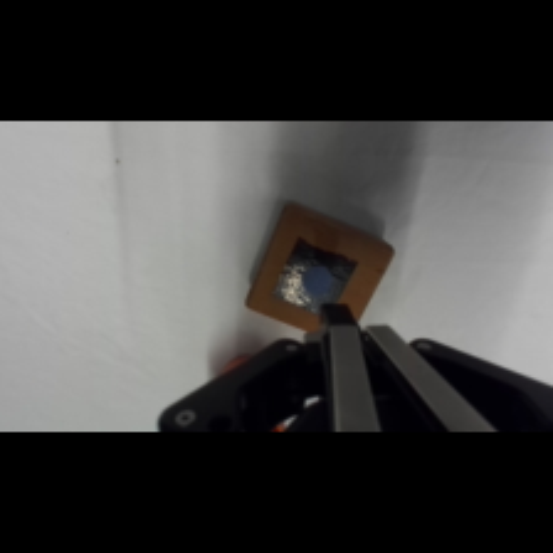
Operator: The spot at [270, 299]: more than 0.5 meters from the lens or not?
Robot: no
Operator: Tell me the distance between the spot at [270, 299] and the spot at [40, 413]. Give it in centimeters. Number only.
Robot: 30.5
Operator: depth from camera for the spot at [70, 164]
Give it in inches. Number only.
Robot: 9.8
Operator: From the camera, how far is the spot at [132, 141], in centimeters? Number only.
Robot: 24.3
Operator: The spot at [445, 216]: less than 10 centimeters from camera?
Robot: no
